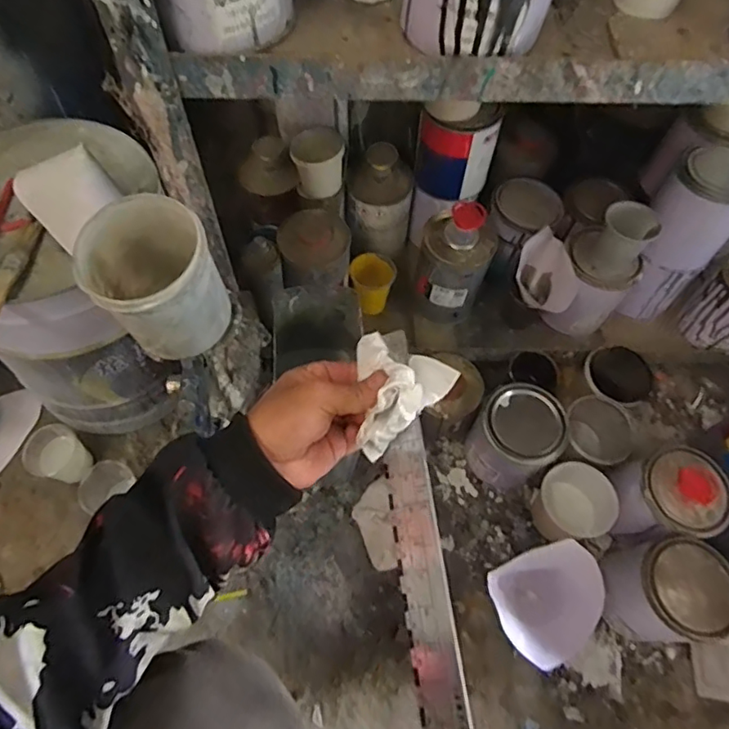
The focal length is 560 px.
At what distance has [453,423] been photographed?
779 mm

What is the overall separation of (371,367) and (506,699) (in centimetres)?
53.5

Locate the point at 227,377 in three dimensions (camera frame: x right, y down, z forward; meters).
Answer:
(-0.169, 0.013, 0.676)

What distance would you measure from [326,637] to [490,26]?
2.266 feet

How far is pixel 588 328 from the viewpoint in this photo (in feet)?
2.793

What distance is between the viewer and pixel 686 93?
426mm

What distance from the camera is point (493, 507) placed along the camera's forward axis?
31.78 inches

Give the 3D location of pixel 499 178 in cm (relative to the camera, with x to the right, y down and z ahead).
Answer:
(20.1, -28.0, 82.1)

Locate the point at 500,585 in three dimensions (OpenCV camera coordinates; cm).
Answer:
(15.6, 25.3, 67.6)

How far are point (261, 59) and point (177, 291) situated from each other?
0.179 m

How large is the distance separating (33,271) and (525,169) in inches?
26.32

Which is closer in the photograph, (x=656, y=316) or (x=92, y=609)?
(x=92, y=609)

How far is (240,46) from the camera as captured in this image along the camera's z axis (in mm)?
385

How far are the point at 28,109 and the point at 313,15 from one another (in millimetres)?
457

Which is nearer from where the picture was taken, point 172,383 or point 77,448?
point 172,383

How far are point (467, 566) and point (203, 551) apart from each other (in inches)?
19.60

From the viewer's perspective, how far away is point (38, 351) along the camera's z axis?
1.917ft

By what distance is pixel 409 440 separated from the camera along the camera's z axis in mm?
380

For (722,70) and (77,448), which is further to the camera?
(77,448)

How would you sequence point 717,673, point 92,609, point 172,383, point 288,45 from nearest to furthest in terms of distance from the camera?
point 92,609
point 288,45
point 172,383
point 717,673

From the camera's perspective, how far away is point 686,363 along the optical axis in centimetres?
88.1

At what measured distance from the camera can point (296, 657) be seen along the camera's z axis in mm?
718

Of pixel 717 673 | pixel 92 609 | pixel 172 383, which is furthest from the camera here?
pixel 717 673
